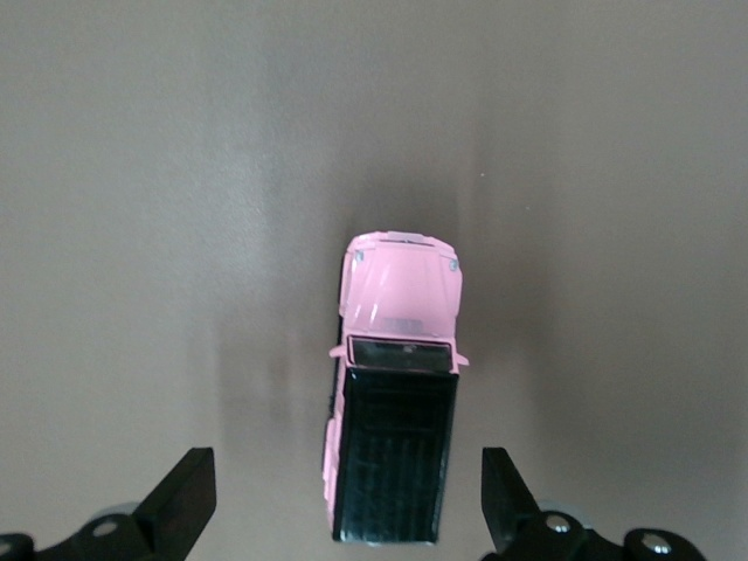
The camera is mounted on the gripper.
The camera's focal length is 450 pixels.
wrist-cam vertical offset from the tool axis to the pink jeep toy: 1.3 inches up
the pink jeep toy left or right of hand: right
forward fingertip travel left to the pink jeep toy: 0.6 inches
